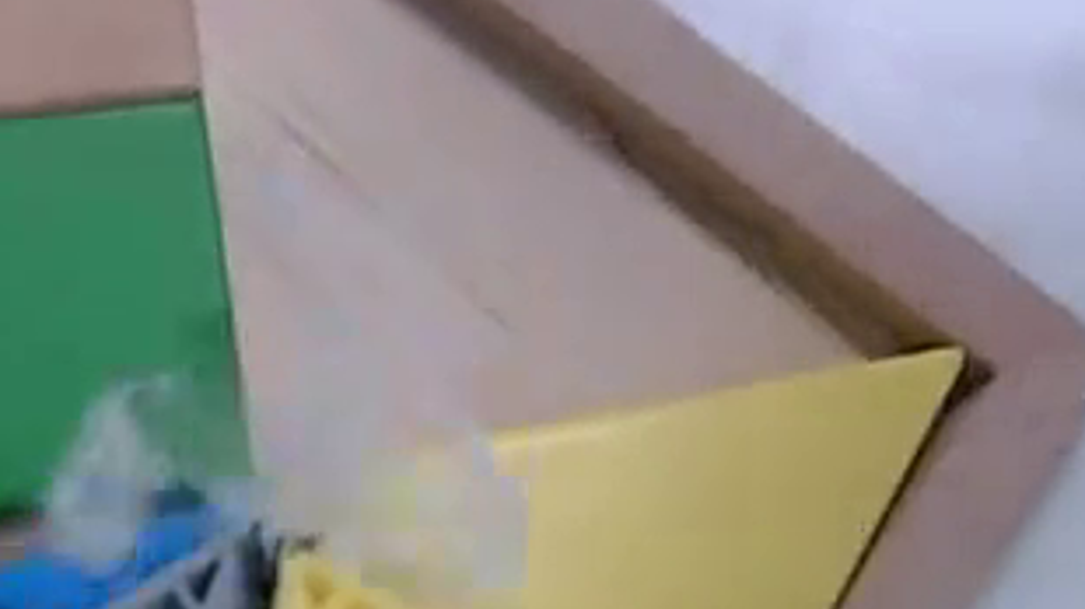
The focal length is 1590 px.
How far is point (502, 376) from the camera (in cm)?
14.6
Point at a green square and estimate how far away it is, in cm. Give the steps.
Location: (22, 264)
Endpoints: (11, 121), (49, 473)
Span in pixels = √((49 - 11)² + (473 - 121)²) = 354 px
Real span ≈ 3.1 cm
Depth = focal length · real span / span in pixels = 1590 · 3.1 / 354 = 13.9 cm
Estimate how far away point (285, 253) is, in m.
0.146
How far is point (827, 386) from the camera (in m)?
0.144
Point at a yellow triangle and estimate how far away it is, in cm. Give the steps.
Location: (698, 526)
Endpoints: (541, 427), (842, 591)
Span in pixels = √((842 - 541)² + (591 - 427)²) = 343 px
Real span ≈ 3.0 cm
Depth = focal length · real span / span in pixels = 1590 · 3.0 / 343 = 13.9 cm
